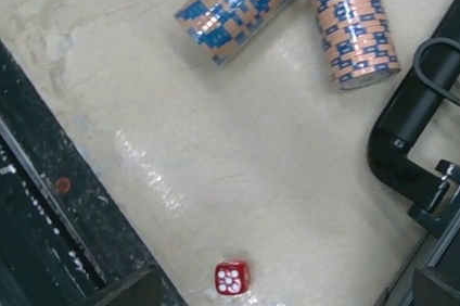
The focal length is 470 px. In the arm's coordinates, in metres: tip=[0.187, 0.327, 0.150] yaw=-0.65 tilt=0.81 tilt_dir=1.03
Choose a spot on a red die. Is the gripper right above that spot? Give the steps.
Red die: at (232, 271)
Going straight down, the gripper lands at: (315, 230)
Offset right in the image ≈ -0.047 m
Offset up in the image ≈ -0.022 m
Image right, in the arm's axes = (cos(yaw), sin(yaw)) = (cos(-0.65), sin(-0.65)) = (0.796, -0.605)
Image up, in the arm's axes = (-sin(yaw), cos(yaw)) = (0.605, 0.796)
Move = offset right · image right + offset up · image up = -0.047 · (0.796, -0.605) + (-0.022) · (0.605, 0.796) = (-0.051, 0.011) m
Goal = tip + move = (0.187, 0.327) + (-0.051, 0.011) = (0.136, 0.338) m
Length of the move = √((-0.051)² + 0.011²) = 0.052 m
Lined up (within 0.02 m)? 0.052 ≥ 0.02, so no
